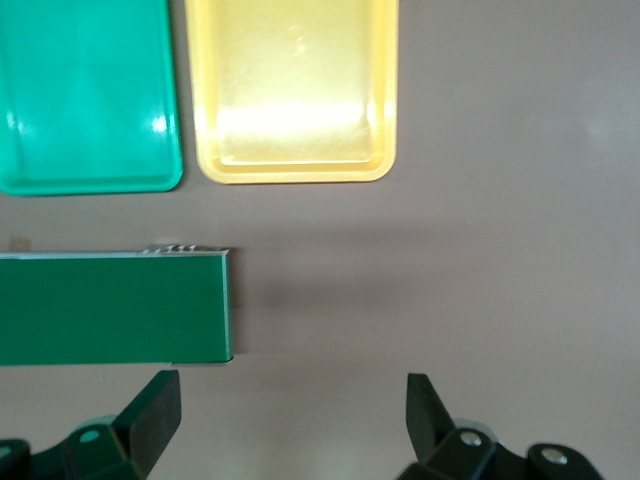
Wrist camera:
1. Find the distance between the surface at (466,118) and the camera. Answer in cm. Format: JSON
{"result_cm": 54.3}
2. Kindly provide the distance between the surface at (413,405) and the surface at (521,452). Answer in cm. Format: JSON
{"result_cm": 66.8}
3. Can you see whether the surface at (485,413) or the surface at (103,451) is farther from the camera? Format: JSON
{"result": "surface at (485,413)"}
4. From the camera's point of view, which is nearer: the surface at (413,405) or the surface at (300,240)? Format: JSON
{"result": "surface at (413,405)"}
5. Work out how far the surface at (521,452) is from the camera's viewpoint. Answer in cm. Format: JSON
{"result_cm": 65.0}
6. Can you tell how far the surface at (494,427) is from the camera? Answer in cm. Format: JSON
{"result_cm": 63.9}
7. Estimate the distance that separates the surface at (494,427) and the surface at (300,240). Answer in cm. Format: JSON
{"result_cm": 45.2}
